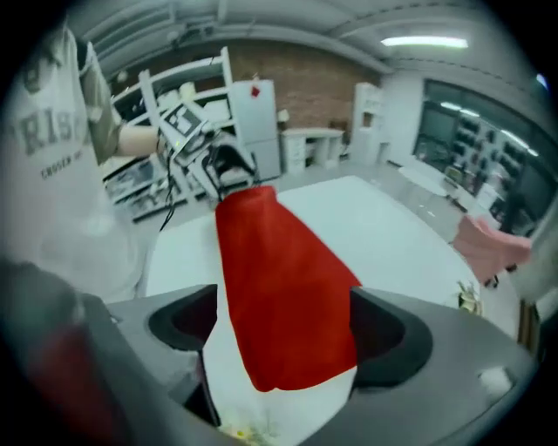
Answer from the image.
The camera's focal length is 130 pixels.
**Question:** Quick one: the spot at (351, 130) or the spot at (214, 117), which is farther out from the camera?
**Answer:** The more distant is the spot at (351, 130).

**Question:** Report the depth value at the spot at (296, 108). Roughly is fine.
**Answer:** I'd estimate 2.0m.

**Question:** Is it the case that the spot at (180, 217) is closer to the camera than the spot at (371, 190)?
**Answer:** No.

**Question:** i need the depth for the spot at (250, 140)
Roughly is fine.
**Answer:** I'd estimate 1.7m.

